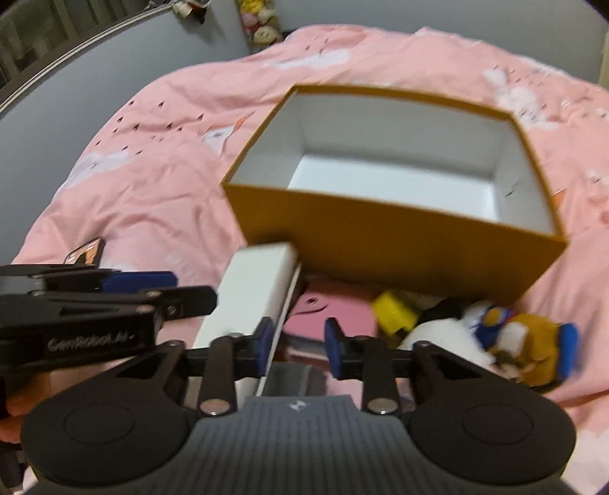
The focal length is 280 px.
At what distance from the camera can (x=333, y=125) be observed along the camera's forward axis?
32.6 cm

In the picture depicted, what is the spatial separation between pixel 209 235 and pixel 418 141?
10.90 inches

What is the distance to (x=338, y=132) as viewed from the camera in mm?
333

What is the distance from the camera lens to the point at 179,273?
0.253 metres

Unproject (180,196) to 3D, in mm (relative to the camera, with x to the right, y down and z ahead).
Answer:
(-160, -79, 337)

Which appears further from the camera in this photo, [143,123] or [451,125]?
[143,123]

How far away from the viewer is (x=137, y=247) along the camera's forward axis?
0.807 feet

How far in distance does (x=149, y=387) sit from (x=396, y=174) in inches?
13.64

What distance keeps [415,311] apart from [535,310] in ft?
0.380

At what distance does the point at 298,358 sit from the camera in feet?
0.750

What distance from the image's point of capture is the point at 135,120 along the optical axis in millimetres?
470

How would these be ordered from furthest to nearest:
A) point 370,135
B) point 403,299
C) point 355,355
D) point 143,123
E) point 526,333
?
point 143,123, point 370,135, point 403,299, point 526,333, point 355,355

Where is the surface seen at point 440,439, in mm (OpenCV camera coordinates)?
(28, 37, 44)

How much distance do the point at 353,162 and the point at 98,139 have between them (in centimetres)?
52.9

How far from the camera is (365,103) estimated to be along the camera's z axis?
288 mm

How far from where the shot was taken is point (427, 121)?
0.279 meters

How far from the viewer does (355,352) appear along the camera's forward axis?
0.091m

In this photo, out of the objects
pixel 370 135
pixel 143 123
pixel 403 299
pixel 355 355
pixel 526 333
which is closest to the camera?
pixel 355 355

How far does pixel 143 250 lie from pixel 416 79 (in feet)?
1.485

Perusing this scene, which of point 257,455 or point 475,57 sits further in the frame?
point 475,57

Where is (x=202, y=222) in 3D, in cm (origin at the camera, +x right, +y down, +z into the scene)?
(-12.4, -4.3, 33.0)

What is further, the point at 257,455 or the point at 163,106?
the point at 163,106

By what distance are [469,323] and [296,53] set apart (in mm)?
685
